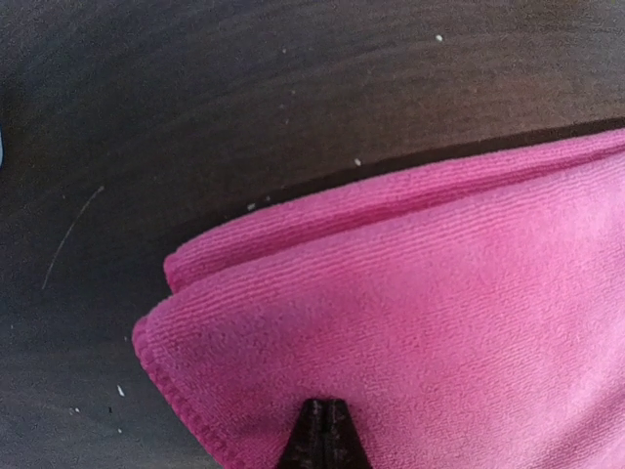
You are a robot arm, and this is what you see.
Are the camera and the spot at (274, 214) less than 50 millimetres apart? Write 1 for yes and 0 for no.
0

Depth of the spot at (354, 203) from the viewer in millimetres? A rough figure will do. Don't use digits.
Eighty-five millimetres.

please estimate depth for the spot at (200, 246)
Answer in millimetres. A rough figure will do. Don't use digits.
Eighty-seven millimetres.

What distance is there between the spot at (397, 272) and the spot at (456, 215) in millimetres? A rough figure will do. Don't use digits.
Twenty-two millimetres.

Guess how far the spot at (212, 141) is from the lens. Answer in millimetres. A rough figure will do. Don't use digits.
Ninety-six millimetres.

At what distance from the camera does the spot at (456, 215) appear in millimetres? A rough figure will do. Don't use digits.
Eighty-two millimetres.

